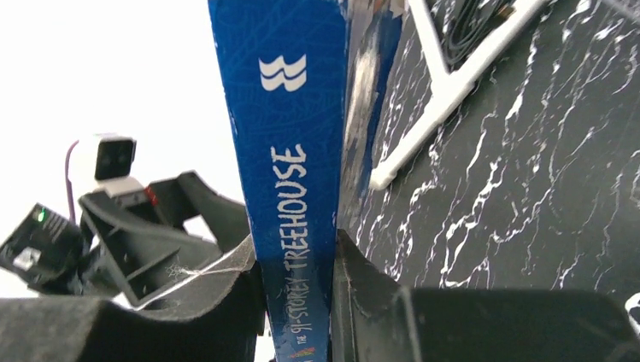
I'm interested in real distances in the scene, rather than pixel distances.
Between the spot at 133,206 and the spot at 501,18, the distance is 44 centimetres.
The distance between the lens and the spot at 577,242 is 31 centimetres.
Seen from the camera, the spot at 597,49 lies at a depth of 34 centimetres.
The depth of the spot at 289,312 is 12 centimetres.
